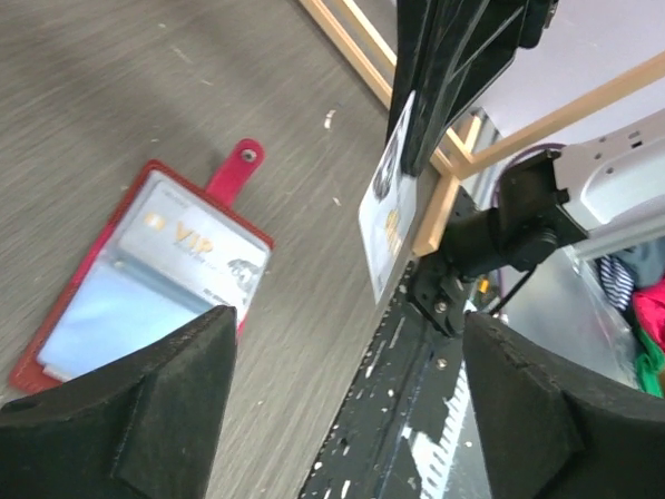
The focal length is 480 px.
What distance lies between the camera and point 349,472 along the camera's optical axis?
0.34m

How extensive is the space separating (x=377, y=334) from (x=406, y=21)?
0.29 meters

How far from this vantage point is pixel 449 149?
542 mm

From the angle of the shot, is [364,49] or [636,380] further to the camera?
[636,380]

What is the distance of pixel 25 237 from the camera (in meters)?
0.26

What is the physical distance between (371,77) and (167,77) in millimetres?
239

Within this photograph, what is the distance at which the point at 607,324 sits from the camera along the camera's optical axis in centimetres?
76.8

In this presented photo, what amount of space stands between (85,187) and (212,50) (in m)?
0.17

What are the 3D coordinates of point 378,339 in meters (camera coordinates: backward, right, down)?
(-0.410, 0.040, 0.077)

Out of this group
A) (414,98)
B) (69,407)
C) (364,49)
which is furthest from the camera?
(364,49)

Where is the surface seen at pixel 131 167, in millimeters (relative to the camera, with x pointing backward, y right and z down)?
(-316, -128, -52)

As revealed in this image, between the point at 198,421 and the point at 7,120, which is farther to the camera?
the point at 7,120

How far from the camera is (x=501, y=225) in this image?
444 millimetres

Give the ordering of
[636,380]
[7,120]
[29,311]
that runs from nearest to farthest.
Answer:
[29,311] < [7,120] < [636,380]

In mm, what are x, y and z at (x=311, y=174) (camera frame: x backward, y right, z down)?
(-425, -18, -66)

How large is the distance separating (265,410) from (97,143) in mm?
201

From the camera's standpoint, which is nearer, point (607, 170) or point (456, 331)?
point (607, 170)

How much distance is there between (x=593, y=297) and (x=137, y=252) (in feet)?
2.39

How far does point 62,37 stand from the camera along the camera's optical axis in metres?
0.32

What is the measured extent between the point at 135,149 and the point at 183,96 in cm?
6.7

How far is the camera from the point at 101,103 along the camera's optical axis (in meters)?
0.32

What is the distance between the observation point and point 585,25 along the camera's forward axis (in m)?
0.60

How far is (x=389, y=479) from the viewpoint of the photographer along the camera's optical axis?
1.187ft
